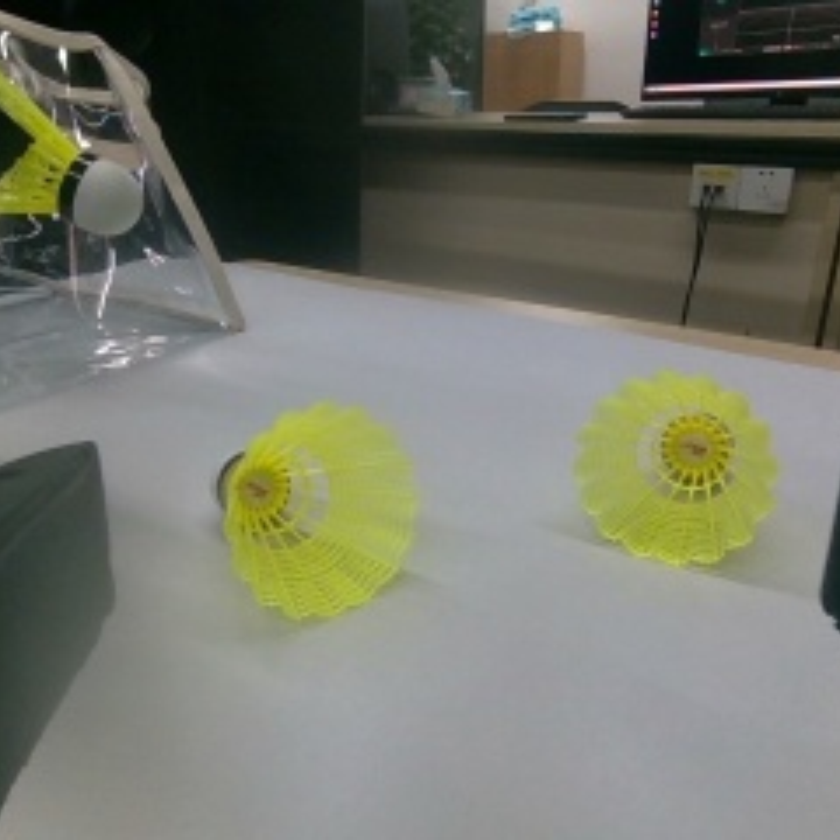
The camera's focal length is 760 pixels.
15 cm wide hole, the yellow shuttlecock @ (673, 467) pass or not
yes
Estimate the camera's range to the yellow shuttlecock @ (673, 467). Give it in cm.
26.0 cm
